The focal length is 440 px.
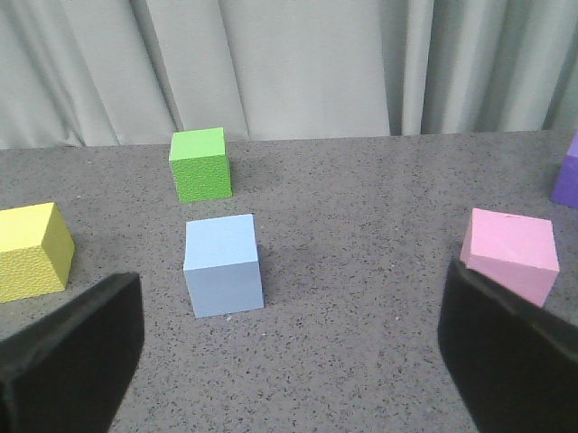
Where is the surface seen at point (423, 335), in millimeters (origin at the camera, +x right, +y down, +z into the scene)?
(108, 113, 362)

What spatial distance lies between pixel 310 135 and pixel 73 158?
1.070ft

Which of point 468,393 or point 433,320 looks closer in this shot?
point 468,393

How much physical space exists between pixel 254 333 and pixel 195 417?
0.078 meters

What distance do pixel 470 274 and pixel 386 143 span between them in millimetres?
522

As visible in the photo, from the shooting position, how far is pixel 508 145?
22.75 inches

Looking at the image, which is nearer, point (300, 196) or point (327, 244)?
point (327, 244)

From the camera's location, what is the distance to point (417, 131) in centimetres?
62.1

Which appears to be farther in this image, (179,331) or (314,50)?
(314,50)

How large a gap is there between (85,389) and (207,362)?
29.6 cm

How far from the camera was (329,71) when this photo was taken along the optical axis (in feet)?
1.855

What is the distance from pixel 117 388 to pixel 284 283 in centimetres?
33.0

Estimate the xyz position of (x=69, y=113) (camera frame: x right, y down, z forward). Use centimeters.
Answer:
(-30.5, -11.5, 61.8)

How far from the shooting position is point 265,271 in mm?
426

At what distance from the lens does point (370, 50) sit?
545 mm

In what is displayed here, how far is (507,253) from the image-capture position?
346mm

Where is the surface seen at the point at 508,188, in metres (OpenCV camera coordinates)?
(0.249, -0.008, 0.506)

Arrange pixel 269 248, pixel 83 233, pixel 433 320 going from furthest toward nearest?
pixel 83 233 → pixel 269 248 → pixel 433 320

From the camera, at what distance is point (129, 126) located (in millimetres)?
612

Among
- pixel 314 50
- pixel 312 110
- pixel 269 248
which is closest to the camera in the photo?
pixel 269 248

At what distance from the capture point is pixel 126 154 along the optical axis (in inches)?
24.02

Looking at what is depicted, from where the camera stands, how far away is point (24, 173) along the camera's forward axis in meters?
0.587

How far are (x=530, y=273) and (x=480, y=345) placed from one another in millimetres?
294
